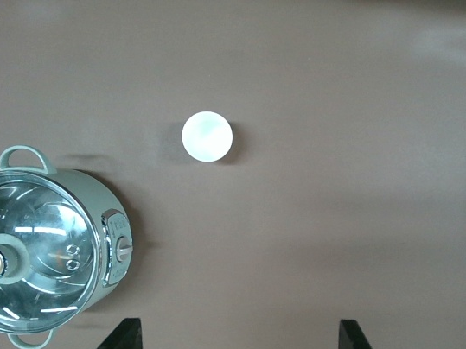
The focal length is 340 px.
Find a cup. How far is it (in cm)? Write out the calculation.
Pixel: (208, 136)
Edges: (181, 136), (233, 136)
Size in the image = 233 − 181 = 52 px
True size ≈ 7.9 cm
Distance = focal length × true size / size in the image = 340 × 7.9 / 52 = 51.7 cm
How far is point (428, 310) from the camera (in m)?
0.631
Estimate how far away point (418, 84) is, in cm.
58.8
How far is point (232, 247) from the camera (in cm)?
61.8
